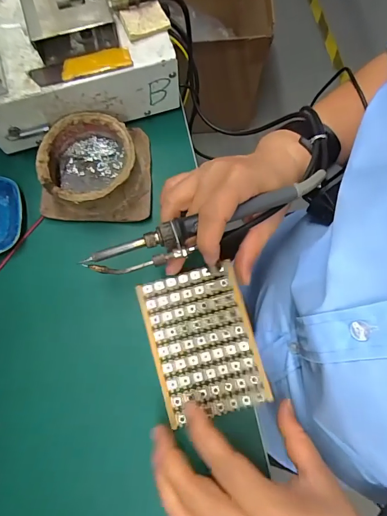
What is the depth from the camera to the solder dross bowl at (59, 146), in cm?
31.8
